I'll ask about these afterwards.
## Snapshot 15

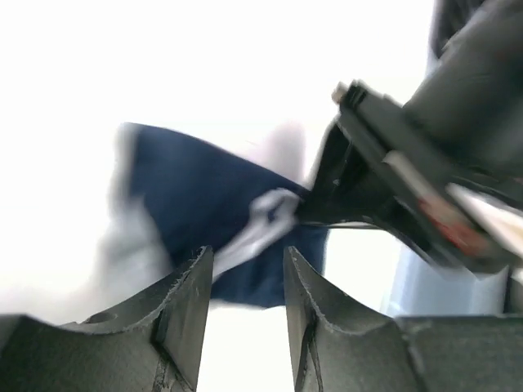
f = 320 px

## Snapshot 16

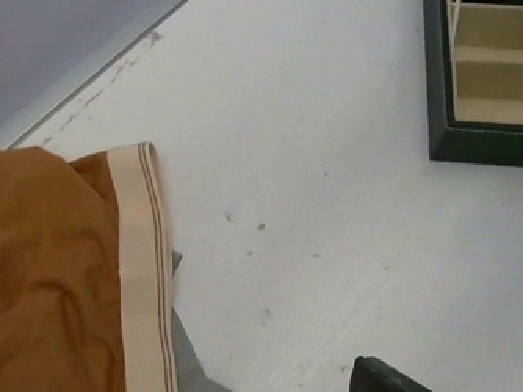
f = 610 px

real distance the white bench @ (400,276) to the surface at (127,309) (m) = 0.204
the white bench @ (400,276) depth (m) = 0.465
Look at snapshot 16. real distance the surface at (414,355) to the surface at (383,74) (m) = 0.252
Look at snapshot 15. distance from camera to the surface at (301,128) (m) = 0.243
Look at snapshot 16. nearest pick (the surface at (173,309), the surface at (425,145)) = surface at (173,309)
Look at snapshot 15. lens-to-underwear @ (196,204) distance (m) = 0.178
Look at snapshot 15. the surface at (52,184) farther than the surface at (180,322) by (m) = 0.050
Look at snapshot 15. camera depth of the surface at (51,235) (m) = 0.134
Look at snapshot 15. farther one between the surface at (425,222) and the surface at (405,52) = surface at (405,52)
